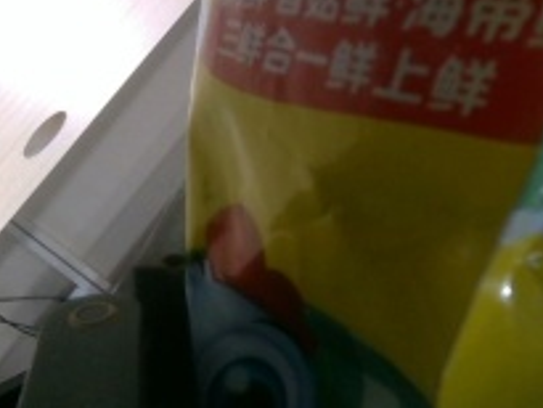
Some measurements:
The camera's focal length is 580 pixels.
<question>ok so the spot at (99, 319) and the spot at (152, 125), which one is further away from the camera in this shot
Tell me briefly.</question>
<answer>My answer is the spot at (152, 125).</answer>
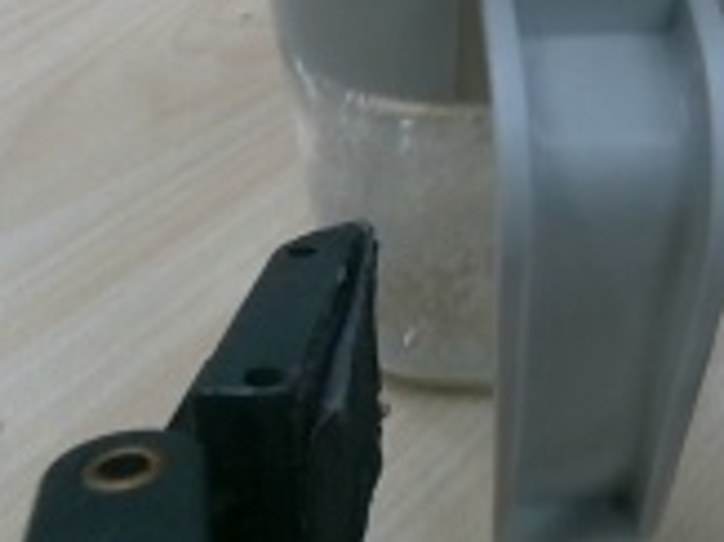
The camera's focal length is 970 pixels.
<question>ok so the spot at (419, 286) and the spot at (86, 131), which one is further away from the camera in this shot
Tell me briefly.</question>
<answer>My answer is the spot at (86, 131).</answer>
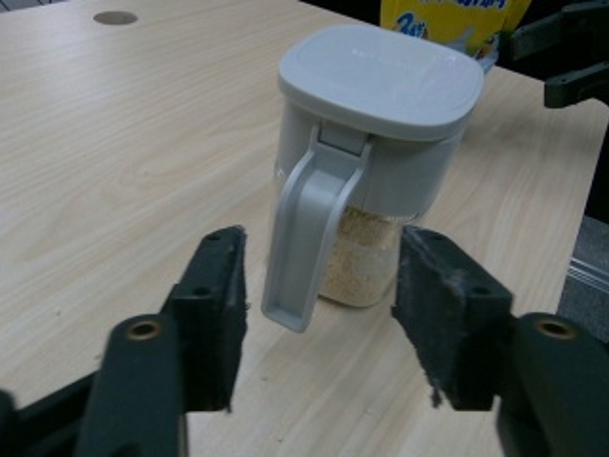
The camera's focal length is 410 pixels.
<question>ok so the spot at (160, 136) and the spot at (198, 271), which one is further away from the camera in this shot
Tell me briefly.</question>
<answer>My answer is the spot at (160, 136).</answer>
